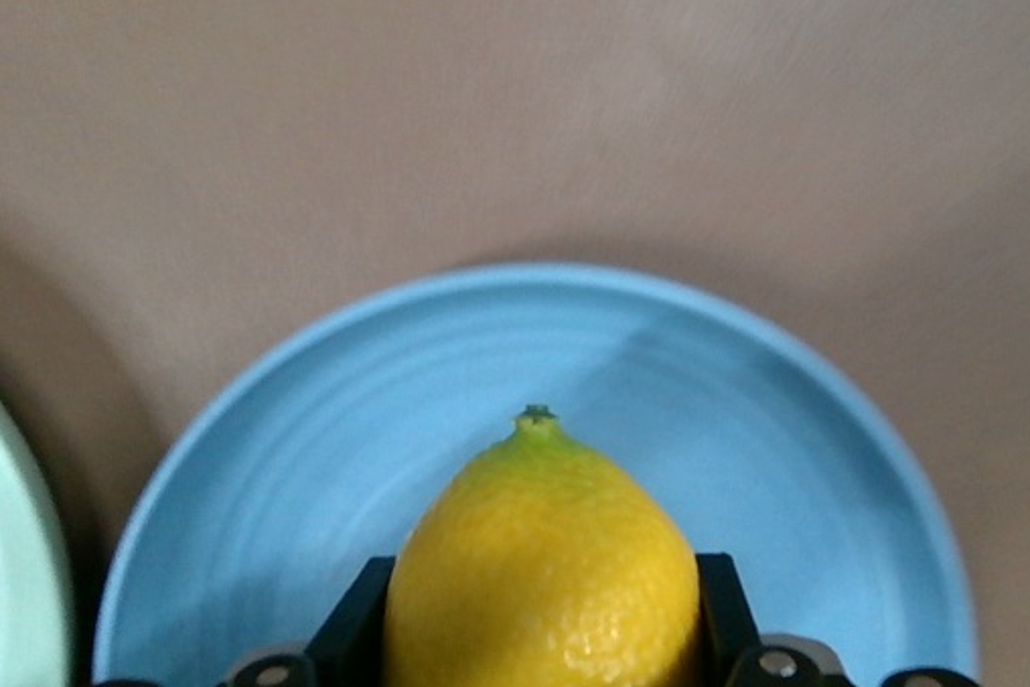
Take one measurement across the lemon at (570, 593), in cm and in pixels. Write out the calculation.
True span ~ 5.3 cm
Endpoints: (390, 593), (698, 593)
Apparent span = 698 - 390 = 308 px
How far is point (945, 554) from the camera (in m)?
0.18
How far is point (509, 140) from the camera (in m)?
0.19
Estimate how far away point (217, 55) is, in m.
0.18
